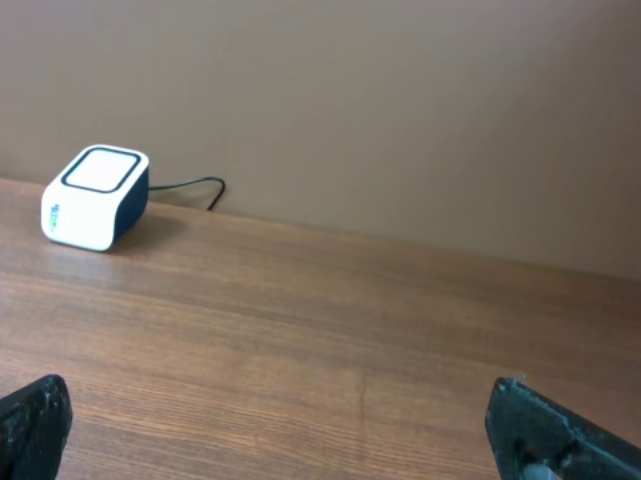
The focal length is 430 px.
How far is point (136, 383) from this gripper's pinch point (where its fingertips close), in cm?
26.6

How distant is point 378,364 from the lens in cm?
39.2

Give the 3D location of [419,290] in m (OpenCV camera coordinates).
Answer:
(0.117, 0.059, 0.527)

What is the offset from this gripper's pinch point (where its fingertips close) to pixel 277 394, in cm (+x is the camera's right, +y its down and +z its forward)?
(-2.5, 8.6, 24.1)

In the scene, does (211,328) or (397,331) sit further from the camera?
(397,331)

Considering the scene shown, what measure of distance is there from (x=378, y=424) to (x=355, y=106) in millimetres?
393

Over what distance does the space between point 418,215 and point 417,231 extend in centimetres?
2.5

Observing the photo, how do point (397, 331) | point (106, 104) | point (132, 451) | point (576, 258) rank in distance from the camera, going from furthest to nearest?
point (576, 258) → point (106, 104) → point (397, 331) → point (132, 451)

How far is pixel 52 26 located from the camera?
1.705 ft

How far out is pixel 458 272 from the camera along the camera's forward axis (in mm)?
588

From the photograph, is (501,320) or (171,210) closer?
(501,320)

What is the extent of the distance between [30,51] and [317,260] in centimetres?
46.7

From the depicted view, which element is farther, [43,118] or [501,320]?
[43,118]

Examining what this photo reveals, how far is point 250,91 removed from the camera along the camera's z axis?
0.56 meters

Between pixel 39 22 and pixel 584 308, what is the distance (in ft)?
2.55

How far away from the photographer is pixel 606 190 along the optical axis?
61.9 cm

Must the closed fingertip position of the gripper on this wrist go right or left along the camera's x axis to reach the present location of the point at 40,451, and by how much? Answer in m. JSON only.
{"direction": "left", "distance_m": 0.045}

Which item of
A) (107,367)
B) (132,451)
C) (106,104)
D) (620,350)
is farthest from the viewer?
(106,104)

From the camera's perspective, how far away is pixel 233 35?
0.53 metres

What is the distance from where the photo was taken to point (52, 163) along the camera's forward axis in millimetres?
597

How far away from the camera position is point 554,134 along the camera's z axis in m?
0.58

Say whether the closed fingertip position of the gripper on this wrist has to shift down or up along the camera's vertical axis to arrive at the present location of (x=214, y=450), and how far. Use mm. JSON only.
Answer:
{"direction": "down", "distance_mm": 104}

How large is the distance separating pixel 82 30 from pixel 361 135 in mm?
385

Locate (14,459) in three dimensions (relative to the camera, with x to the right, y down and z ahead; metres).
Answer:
(-0.055, 0.040, 0.073)

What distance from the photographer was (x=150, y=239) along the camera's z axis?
515 mm

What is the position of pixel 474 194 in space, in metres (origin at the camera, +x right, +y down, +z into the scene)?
(0.212, -0.064, 0.621)

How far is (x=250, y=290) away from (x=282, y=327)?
0.07 m
